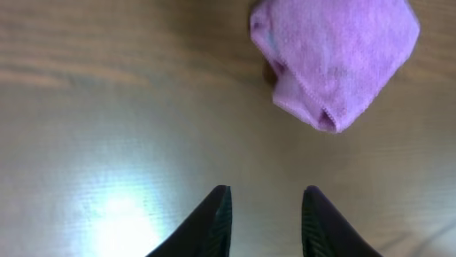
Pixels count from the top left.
Input: Figure out whether the purple cloth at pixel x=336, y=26 lies left or right of the hand. Tell me briefly.
Output: Hmm, right.
Input: How much more forward travel do the fingers need to be level with the purple cloth in millimetres? Tell me briefly.
Output: Roughly 180 mm.
Input: For pointing straight at the purple cloth, is the needed shift up or down in the camera frame? Tell me briefly.
Output: Up, as the camera sees it.
